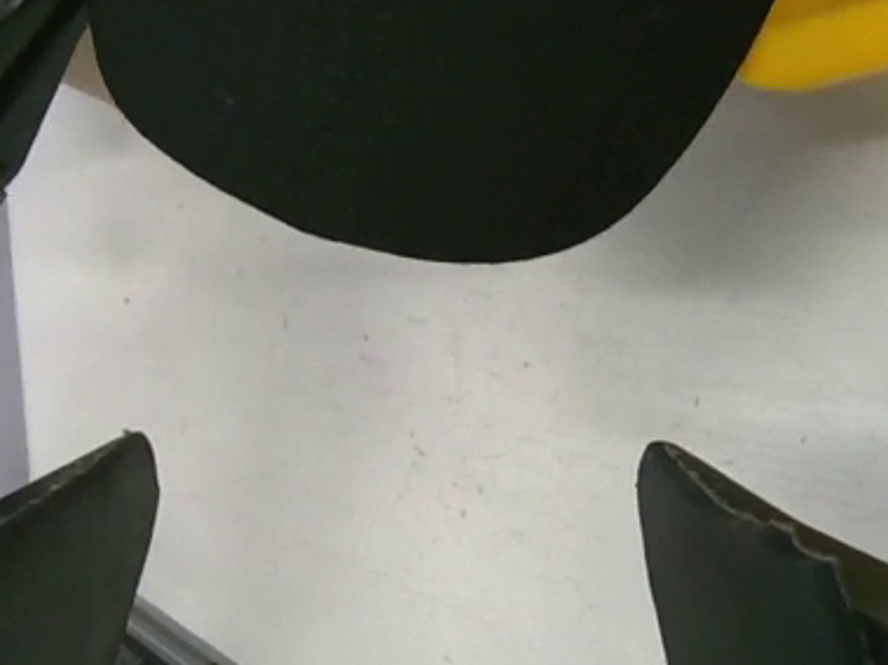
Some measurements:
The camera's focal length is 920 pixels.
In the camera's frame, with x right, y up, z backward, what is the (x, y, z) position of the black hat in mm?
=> [1, 63, -170]
